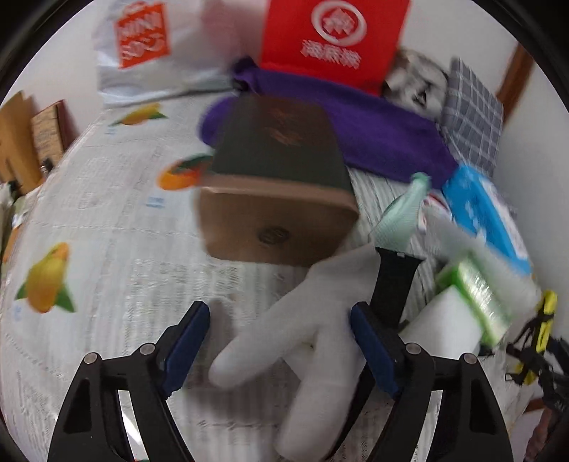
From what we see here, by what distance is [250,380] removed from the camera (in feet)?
0.334

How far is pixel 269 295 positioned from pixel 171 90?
0.320m

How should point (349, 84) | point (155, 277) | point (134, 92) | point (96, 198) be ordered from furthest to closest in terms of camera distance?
point (349, 84) → point (134, 92) → point (96, 198) → point (155, 277)

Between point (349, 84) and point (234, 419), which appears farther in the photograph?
point (349, 84)

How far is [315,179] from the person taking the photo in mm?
99

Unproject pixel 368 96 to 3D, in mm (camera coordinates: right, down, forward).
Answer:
(158, -270, 300)

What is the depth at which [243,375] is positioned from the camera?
98mm

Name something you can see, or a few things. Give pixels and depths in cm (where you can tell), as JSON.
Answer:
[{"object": "black watch strap", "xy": [394, 284], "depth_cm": 11.1}, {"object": "white glove", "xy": [302, 341], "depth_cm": 10.4}, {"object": "brown box", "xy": [277, 199], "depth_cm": 9.3}, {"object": "white block", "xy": [444, 323]}]

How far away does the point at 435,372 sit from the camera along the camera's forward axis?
0.053 meters

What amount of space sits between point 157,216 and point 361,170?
199 mm

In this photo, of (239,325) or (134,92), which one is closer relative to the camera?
(239,325)

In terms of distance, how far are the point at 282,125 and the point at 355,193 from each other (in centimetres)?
10.3

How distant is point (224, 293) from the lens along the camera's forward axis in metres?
0.127

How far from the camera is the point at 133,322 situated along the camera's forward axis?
0.343 ft

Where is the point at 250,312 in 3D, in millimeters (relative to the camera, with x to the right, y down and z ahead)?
(-18, 39, 124)

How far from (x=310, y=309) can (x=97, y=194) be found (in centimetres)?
20.4

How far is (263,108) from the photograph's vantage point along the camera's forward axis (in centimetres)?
13.1

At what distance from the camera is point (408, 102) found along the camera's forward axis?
306 mm
